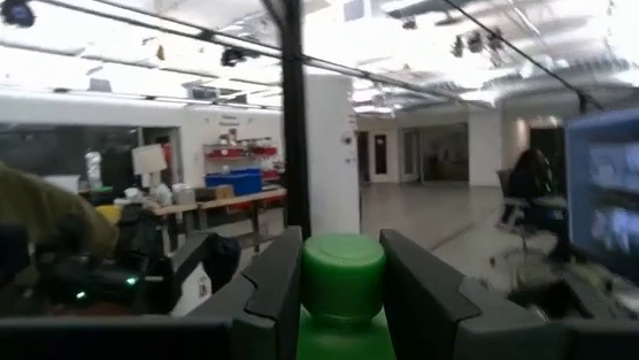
Kindly provide the distance between the cap @ column 339, row 315 and pixel column 232, row 135. (Unit: m)
~5.48 meters

Between pixel column 447, row 345 and the cap @ column 339, row 315, which is further from where the shot was taken?
The cap @ column 339, row 315

Find which of pixel column 232, row 135 and pixel column 89, row 55 lies farther from the camera.
Pixel column 232, row 135

Work out how much farther pixel column 430, row 39 lies from the camera than pixel column 303, row 261 does. (Unit: m)
~5.36 meters

How far is pixel column 551, row 152 from where the picture was taken? (Unit: m)
~4.96 meters

Estimate the camera's range to pixel column 426, row 197. (Unit: m)
~6.03 meters

What is the true 3D distance from pixel column 447, row 345 to pixel column 89, row 55? (Unit: m)
~5.29 meters

